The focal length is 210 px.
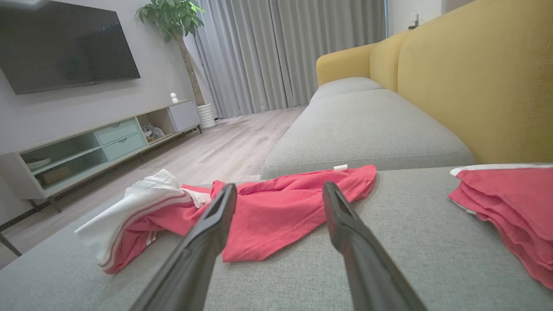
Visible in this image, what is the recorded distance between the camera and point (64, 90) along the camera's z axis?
1839mm

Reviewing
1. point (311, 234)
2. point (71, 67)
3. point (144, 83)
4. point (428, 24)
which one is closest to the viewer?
point (311, 234)

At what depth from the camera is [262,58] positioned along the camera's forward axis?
11.130 feet

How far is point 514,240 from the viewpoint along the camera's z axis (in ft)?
0.619

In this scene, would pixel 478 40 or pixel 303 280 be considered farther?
pixel 478 40

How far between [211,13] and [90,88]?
2.249m

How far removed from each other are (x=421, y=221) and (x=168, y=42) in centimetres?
373.1

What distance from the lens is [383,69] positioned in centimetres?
163.5

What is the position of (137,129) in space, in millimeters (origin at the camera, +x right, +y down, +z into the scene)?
(-1418, -446, 2139)

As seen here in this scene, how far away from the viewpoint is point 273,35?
321.6cm

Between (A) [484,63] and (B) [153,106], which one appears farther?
(B) [153,106]

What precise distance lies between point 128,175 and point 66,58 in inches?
45.48

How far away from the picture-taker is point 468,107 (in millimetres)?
573

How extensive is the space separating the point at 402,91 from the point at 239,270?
1381 millimetres

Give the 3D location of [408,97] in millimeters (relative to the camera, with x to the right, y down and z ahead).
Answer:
(701, -404, 1121)

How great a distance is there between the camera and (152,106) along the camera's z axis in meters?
2.704

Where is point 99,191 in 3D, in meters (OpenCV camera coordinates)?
(-1.499, 0.155, 1.761)

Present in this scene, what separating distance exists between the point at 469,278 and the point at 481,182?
0.125m

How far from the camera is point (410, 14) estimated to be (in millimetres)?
1834

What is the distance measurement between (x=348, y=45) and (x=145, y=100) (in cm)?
285.3

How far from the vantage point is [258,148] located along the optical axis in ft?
6.239

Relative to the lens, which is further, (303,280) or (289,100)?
(289,100)

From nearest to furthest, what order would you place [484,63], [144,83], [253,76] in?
[484,63]
[144,83]
[253,76]
